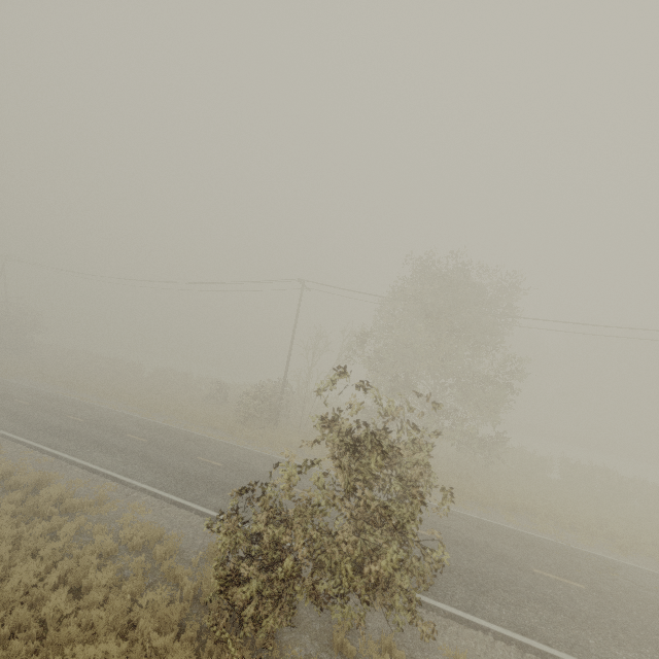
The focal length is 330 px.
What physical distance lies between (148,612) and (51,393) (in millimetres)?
24506

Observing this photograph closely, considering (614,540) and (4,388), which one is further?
(4,388)

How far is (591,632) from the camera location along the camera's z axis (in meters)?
9.00

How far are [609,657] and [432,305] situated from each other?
1629cm

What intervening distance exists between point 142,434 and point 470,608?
17.8 m

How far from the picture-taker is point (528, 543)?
13539 millimetres

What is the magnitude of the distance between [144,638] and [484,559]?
10653mm

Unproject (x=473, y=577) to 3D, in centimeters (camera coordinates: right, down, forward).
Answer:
(462, 796, 1059)

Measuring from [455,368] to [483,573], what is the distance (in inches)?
497

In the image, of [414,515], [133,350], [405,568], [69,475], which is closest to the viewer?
[414,515]

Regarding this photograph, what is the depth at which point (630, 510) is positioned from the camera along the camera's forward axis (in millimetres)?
18984

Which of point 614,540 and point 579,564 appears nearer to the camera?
point 579,564

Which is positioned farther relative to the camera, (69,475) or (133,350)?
(133,350)

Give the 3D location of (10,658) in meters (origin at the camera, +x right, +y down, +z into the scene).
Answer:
(-5.87, 6.06, 6.07)

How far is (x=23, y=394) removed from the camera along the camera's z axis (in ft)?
76.3

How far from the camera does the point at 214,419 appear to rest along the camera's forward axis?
2417cm

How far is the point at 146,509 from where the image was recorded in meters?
11.9

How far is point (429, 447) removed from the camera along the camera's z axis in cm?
827

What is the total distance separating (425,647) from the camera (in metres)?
7.95

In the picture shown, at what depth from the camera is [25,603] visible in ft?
23.5

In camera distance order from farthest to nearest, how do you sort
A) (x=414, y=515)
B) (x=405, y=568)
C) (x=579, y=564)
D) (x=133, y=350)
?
1. (x=133, y=350)
2. (x=579, y=564)
3. (x=405, y=568)
4. (x=414, y=515)
